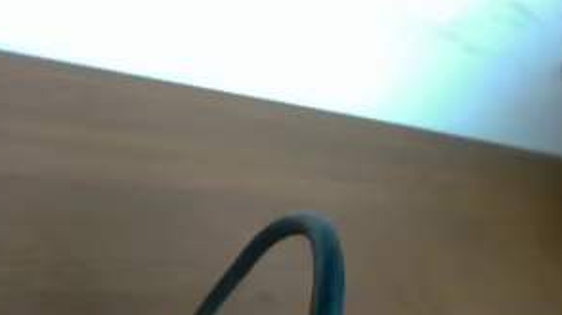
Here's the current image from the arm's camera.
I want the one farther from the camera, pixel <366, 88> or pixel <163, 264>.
pixel <366, 88>

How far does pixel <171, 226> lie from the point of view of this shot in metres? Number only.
0.488

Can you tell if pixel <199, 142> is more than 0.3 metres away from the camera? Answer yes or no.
yes

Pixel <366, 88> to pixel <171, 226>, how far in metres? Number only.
0.331

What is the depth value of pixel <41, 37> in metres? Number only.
0.557

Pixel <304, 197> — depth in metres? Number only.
0.592

